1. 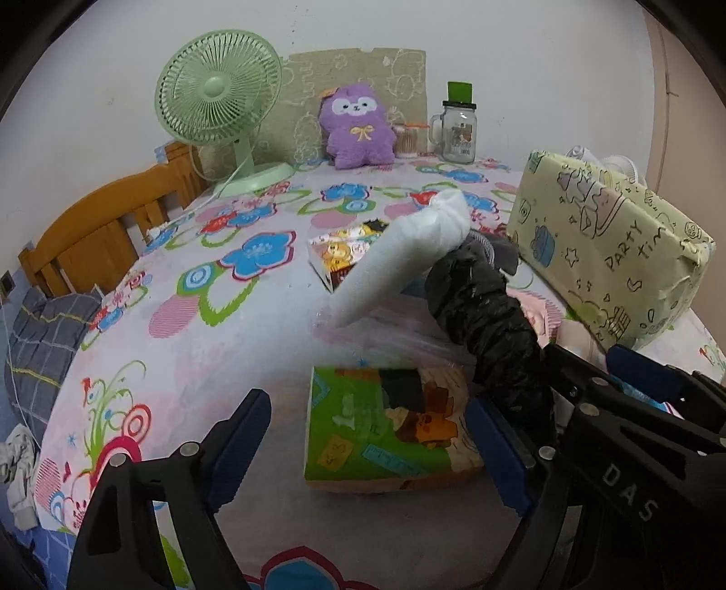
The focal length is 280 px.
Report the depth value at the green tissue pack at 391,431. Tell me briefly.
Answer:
The green tissue pack at 391,431 sits about 0.099 meters away.
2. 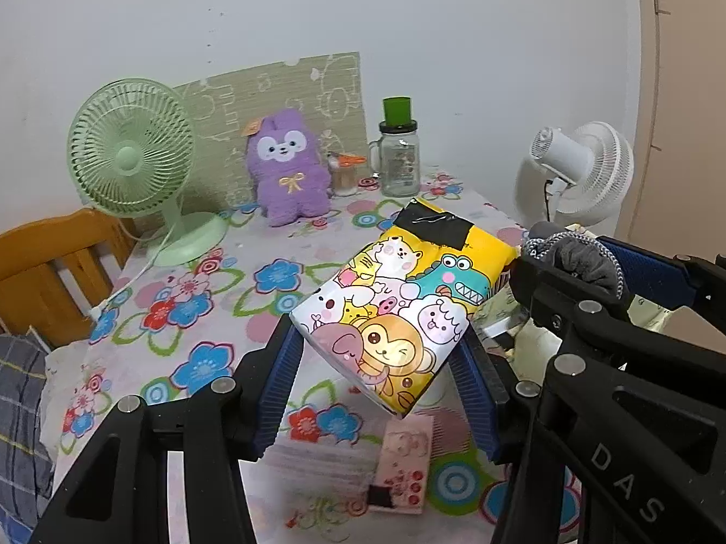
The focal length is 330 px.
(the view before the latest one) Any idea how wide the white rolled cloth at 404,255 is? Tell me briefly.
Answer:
Probably around 0.025 meters.
